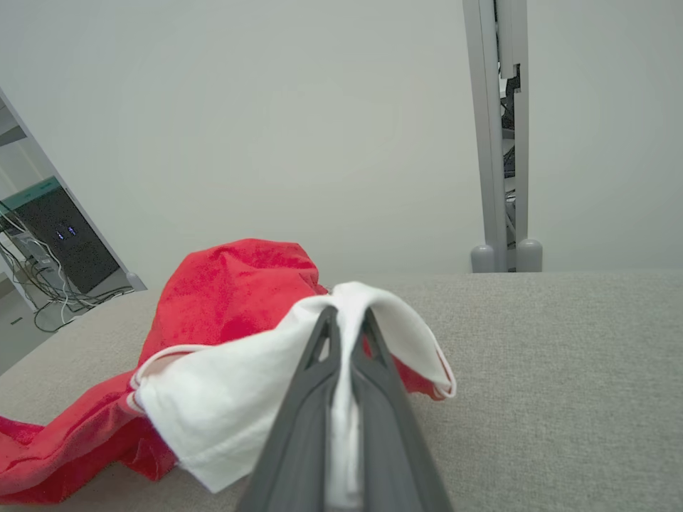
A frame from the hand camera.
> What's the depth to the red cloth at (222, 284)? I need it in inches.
10 in
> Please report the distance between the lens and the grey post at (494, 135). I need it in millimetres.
491 mm
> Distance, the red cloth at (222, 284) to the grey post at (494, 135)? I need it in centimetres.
43 cm
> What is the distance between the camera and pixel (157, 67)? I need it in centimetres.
62 cm
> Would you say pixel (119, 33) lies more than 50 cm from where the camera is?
Yes
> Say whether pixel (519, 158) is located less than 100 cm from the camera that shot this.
Yes
